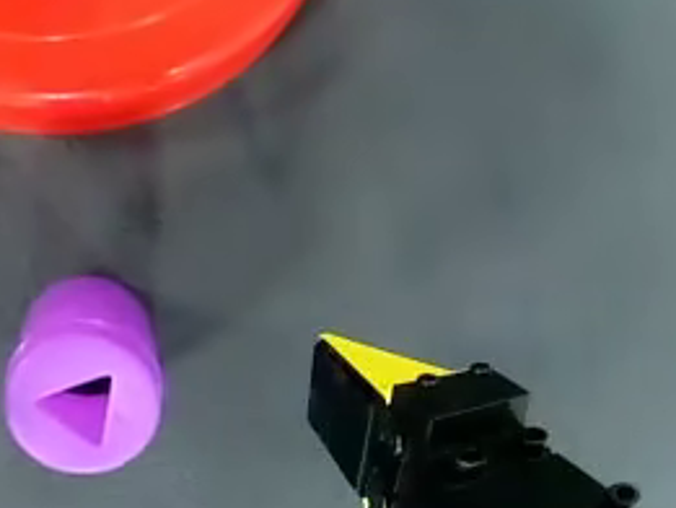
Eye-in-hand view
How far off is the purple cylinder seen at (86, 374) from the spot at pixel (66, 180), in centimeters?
~6.6 cm

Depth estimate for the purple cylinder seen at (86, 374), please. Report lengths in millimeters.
~88 mm

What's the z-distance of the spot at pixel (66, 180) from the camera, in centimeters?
~13.1 cm

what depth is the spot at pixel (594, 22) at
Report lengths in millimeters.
~205 mm

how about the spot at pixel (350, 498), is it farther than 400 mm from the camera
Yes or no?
no

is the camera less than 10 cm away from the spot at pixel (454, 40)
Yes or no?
no

